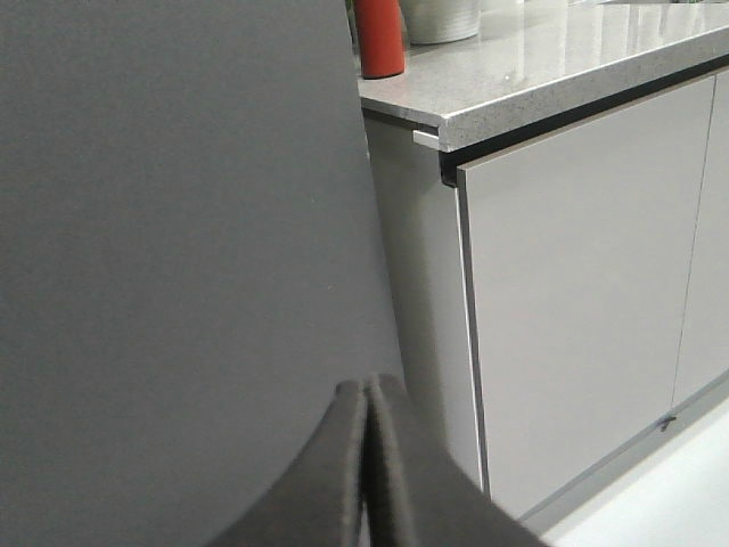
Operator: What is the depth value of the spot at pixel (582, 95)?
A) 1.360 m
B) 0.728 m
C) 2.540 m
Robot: B
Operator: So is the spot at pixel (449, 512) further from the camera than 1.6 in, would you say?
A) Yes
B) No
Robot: A
